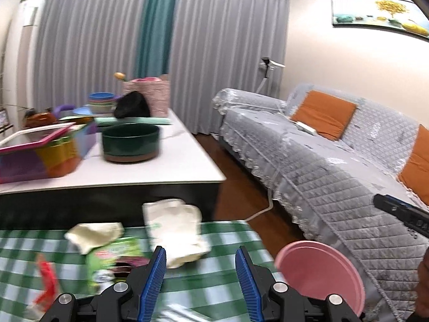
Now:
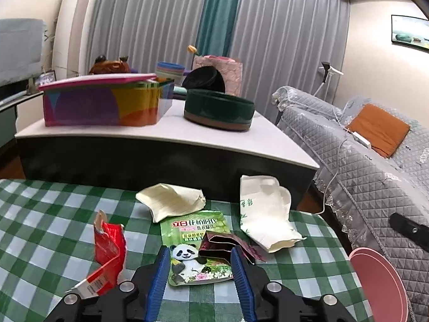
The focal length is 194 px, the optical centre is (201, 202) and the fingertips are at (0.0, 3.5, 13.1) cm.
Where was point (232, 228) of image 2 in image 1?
[144, 250]
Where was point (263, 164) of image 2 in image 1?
[169, 188]
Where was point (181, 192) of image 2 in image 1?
[96, 228]
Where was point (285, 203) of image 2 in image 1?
[194, 219]
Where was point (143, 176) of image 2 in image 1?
[76, 214]
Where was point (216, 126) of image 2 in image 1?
[127, 161]
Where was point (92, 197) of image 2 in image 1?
[39, 240]
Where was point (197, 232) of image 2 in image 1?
[113, 258]
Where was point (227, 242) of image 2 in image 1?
[125, 266]
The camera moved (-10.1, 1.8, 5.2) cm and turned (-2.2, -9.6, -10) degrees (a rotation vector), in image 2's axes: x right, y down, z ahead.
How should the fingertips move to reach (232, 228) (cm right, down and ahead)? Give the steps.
Same point in image 1: (144, 250)
Lens distortion: too large to triangulate
Depth: about 28.3 cm
Right of the camera: about 4.6 cm
Down from the camera: about 4.0 cm
From the fingertips = (right, down, depth) - fingertips = (4.6, 4.0, 28.3) - (0.0, 3.5, 13.1) = (4.6, 0.5, 15.2) cm
Would the fingertips close on that exact spot? no
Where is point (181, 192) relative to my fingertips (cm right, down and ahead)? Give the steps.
Same point in image 1: (96, 228)
Lens distortion: too large to triangulate
Depth: about 26.0 cm
Right of the camera = (x - centre x) * depth / focal length = (181 - 201) * 26.0 / 194 = -2.7 cm
Down from the camera = (y - centre y) * depth / focal length = (192 - 202) * 26.0 / 194 = -1.3 cm
From the fingertips = (right, down, depth) - fingertips = (-2.7, -1.3, 26.0) - (0.0, 3.5, 13.1) = (-2.7, -4.8, 12.9) cm
Would the fingertips close on that exact spot? no
